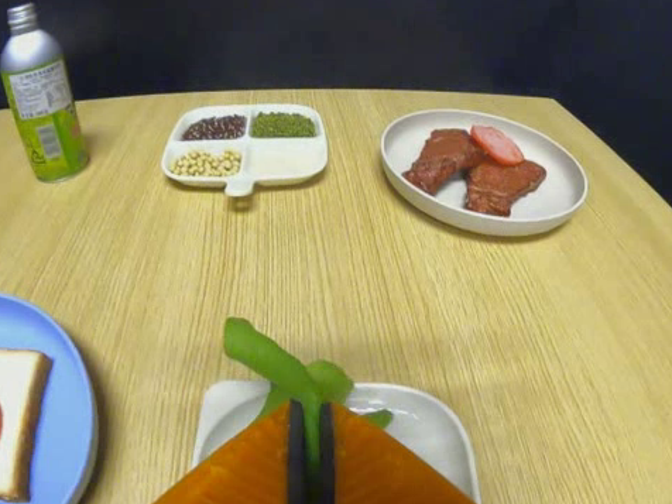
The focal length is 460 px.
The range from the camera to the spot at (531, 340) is 283 millimeters.
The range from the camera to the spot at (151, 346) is 268 millimeters.
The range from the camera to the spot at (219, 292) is 308 millimeters.
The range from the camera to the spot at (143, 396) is 239 millimeters.
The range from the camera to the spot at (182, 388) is 246 millimeters.
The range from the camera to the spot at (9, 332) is 243 millimeters.
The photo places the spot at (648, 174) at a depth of 725 millimeters.
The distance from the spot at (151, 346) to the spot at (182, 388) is 41 millimeters.
